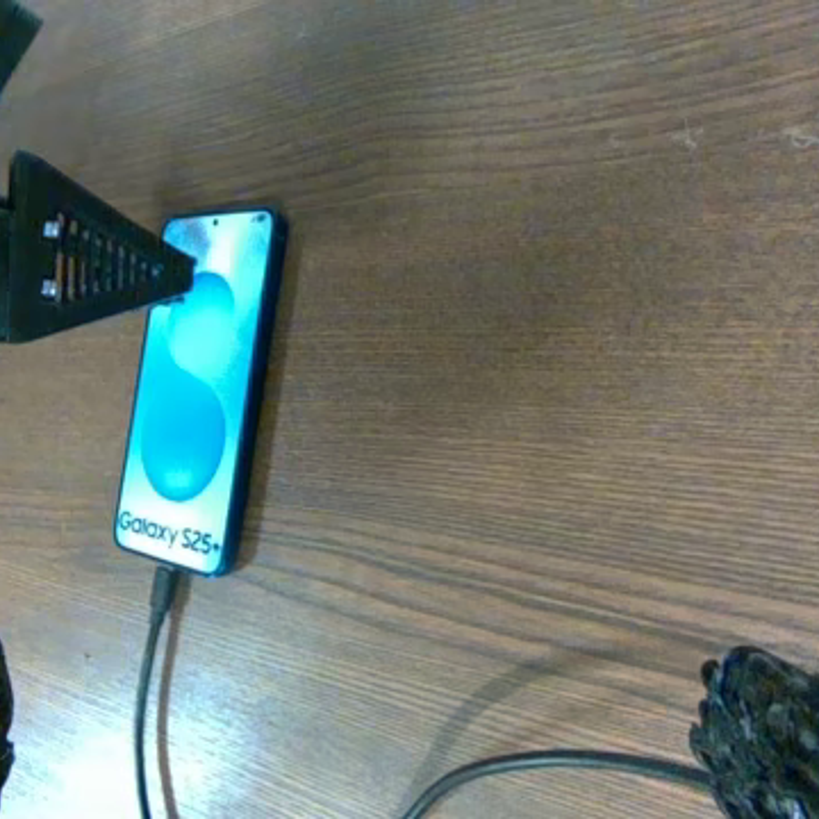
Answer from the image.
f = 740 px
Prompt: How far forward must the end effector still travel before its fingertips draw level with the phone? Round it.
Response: 24 cm

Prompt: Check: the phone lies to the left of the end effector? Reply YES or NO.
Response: YES

